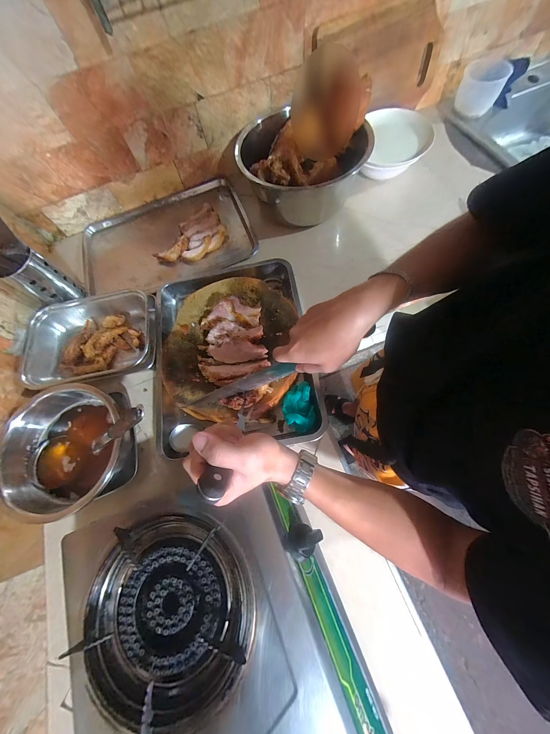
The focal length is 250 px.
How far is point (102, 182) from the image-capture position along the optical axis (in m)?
0.690

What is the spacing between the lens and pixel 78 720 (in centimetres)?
33.3

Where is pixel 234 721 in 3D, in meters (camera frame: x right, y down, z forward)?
(-0.050, 0.435, 0.303)

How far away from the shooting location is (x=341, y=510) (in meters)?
0.274

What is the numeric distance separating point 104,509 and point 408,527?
1.670 feet

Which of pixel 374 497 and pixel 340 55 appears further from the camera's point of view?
pixel 340 55

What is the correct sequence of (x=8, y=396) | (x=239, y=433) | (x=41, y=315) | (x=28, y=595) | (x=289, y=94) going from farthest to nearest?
(x=289, y=94) > (x=41, y=315) > (x=8, y=396) > (x=28, y=595) > (x=239, y=433)

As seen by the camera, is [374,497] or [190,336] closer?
[374,497]

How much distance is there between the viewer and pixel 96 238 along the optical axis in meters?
0.808

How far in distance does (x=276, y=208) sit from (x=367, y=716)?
957 millimetres

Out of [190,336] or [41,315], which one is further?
[41,315]

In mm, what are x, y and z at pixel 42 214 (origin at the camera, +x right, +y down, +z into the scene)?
(-662, -435, 704)

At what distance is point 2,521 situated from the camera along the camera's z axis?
1.420ft

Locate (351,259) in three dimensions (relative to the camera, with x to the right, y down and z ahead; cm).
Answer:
(19.5, -27.5, 63.2)

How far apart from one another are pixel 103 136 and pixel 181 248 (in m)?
0.308

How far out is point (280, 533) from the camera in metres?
0.383

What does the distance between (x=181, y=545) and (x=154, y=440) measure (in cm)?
23.0

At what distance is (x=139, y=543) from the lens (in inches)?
14.97

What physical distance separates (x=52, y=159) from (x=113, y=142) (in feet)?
0.503

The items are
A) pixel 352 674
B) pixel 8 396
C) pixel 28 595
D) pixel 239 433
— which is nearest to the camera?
pixel 239 433

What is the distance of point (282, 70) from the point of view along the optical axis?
617 mm

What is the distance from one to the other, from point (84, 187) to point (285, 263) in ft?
1.998

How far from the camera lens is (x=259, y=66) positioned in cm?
60.0
